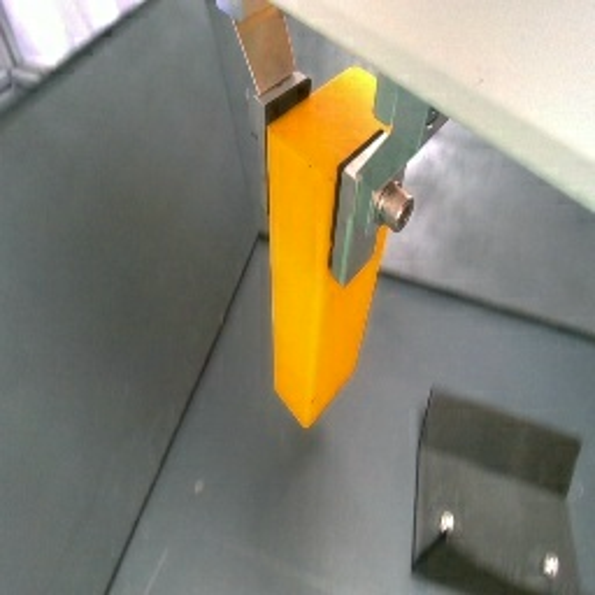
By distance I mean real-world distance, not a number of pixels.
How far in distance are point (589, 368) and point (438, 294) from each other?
6.14 inches

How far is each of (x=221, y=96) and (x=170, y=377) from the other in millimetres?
263

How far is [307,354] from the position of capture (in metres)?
0.18

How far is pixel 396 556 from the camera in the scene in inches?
10.96

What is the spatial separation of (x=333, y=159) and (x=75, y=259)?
238mm

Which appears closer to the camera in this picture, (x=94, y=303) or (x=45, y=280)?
(x=45, y=280)

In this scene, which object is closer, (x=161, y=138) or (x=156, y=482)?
(x=156, y=482)

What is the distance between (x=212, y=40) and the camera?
0.44 m

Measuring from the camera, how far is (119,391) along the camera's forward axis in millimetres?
284

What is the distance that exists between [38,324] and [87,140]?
12.2 cm

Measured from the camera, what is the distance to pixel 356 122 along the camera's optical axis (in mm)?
129

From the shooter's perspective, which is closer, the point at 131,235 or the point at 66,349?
the point at 66,349

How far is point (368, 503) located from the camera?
297mm

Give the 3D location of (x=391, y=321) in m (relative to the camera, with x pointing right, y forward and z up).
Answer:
(0.109, 0.391, -0.018)

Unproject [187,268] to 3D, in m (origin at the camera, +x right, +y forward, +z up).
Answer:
(-0.101, 0.355, 0.023)

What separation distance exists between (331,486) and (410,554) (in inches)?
2.77

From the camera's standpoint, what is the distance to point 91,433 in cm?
26.4

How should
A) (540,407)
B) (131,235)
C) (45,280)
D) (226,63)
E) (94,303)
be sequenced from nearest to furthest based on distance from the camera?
(45,280) < (94,303) < (131,235) < (540,407) < (226,63)

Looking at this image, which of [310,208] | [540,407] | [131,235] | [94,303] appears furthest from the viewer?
[540,407]

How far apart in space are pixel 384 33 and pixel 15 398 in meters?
0.27

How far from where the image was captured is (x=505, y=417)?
299 mm

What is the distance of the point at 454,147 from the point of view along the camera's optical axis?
1.297 feet

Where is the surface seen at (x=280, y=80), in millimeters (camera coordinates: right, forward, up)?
(-4, 132, 60)
